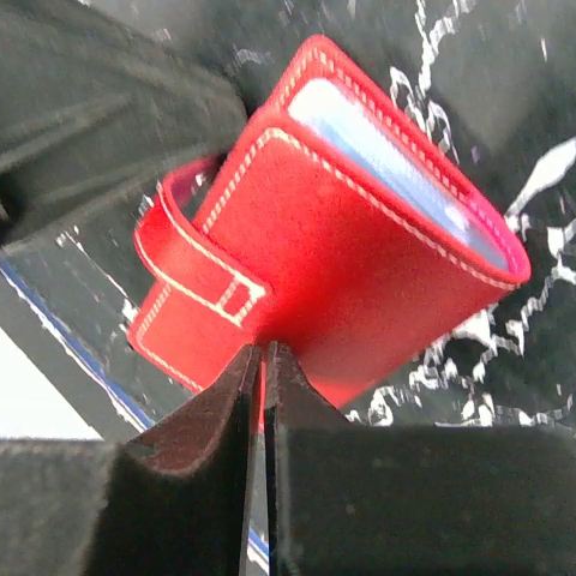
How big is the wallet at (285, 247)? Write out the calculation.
True size: about 8.4 cm
Edges: (201, 160), (400, 366)
Apparent size = sqrt((400 - 201)^2 + (366 - 160)^2) = 286 px
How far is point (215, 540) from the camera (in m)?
0.073
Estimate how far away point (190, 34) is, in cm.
16.3
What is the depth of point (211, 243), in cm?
12.9
